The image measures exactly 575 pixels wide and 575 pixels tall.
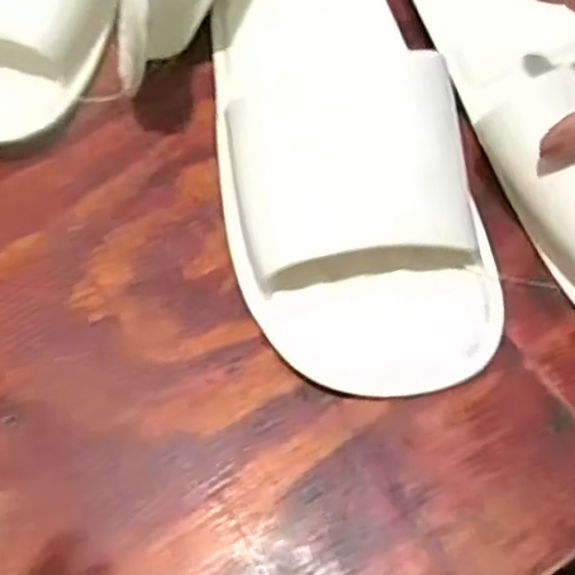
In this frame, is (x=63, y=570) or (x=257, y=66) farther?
(x=257, y=66)

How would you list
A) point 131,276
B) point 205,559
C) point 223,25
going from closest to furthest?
1. point 205,559
2. point 131,276
3. point 223,25

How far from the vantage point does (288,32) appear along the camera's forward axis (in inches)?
16.76

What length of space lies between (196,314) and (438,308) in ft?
0.359

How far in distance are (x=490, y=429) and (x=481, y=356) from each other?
3.1 cm

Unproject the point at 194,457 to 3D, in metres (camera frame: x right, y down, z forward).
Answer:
(-0.039, 0.071, 0.348)

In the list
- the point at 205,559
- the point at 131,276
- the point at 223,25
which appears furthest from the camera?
the point at 223,25

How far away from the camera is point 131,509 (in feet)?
1.120

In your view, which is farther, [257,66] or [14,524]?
[257,66]

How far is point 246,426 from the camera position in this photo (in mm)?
352

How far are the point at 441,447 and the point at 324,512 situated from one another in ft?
0.179

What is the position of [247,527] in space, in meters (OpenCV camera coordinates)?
(-0.016, 0.096, 0.334)

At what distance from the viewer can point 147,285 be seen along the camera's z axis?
38.3 cm

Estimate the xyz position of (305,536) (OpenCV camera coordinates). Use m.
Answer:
(0.008, 0.099, 0.332)

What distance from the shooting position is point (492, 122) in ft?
1.199

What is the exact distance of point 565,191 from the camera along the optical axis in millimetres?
338

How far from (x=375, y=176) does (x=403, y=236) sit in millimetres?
29

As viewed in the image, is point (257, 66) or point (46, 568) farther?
point (257, 66)

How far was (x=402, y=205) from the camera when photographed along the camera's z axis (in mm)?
348

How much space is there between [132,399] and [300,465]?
3.14 inches

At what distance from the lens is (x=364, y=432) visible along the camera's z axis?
13.57 inches

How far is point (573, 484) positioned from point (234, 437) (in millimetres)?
140

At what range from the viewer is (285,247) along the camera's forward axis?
350 mm
